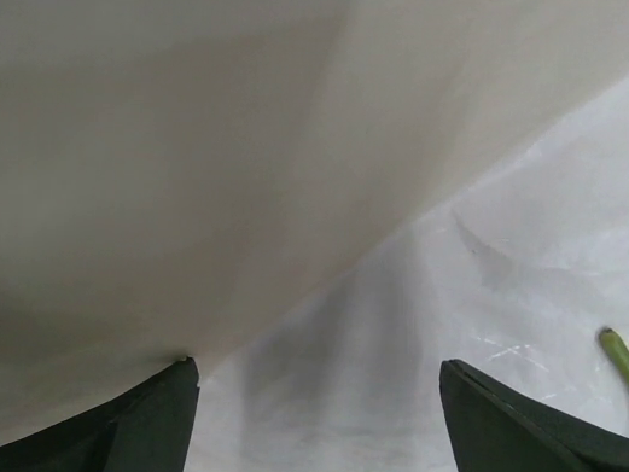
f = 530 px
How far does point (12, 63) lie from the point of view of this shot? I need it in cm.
Approximately 16.3 centimetres.

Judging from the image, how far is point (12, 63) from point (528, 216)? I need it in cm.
Approximately 16.8 centimetres.

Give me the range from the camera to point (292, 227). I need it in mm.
Approximately 177 millimetres.

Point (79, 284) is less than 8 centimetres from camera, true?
No.

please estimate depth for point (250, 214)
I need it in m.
Approximately 0.178 metres.

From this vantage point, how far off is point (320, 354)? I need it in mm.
Approximately 174 millimetres.

